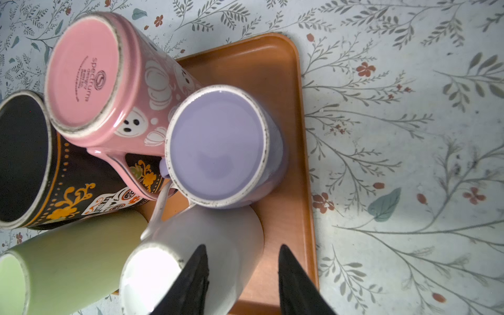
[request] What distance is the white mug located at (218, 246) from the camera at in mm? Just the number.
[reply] 117
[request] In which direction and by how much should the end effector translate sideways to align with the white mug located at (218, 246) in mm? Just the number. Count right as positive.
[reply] -15
